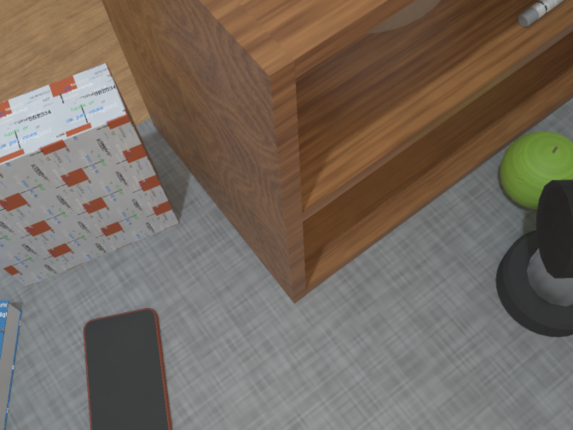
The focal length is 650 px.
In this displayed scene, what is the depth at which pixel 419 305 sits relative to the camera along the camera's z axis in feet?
2.080

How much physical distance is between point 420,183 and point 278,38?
38.6 centimetres

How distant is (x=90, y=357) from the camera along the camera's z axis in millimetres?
617

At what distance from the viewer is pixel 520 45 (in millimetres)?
525

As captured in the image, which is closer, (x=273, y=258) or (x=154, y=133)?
(x=273, y=258)

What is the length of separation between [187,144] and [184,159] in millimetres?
73

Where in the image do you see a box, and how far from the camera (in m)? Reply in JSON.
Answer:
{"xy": [43, 177], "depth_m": 0.517}

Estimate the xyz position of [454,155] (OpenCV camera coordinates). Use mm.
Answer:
(175, -62, 685)

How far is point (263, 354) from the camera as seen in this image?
0.620m

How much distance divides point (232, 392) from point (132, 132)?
25.8cm

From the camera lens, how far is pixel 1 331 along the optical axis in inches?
23.90

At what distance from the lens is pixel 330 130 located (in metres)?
0.499

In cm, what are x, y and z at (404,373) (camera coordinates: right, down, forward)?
(11.0, 14.7, 60.7)

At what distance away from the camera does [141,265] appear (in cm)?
66.3

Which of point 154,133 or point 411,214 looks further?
point 154,133

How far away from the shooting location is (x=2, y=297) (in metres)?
0.655

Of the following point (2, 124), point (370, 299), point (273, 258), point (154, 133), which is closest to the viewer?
point (2, 124)

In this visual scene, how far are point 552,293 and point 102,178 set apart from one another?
1.327 feet
